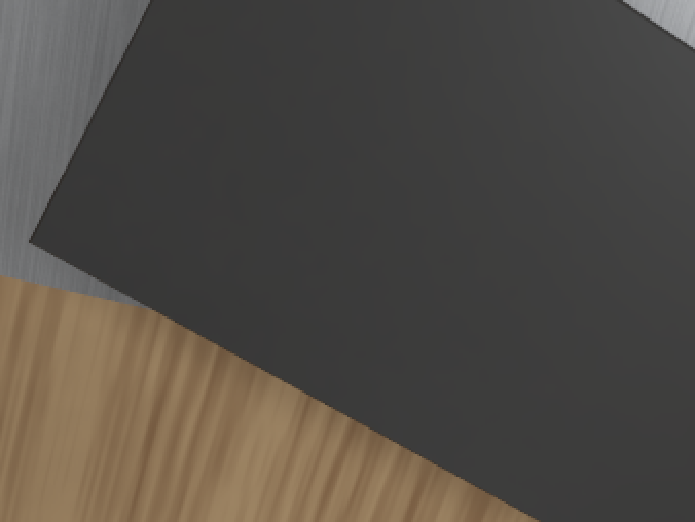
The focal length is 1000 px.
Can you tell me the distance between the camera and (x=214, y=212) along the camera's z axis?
25.3 cm

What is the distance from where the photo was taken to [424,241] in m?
0.25

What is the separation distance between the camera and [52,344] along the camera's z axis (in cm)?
32.1

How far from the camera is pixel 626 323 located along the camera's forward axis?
25.4 centimetres

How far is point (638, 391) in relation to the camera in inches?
10.24

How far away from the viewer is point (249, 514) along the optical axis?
335mm

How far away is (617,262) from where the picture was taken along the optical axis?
25.0cm

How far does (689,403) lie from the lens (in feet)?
0.85
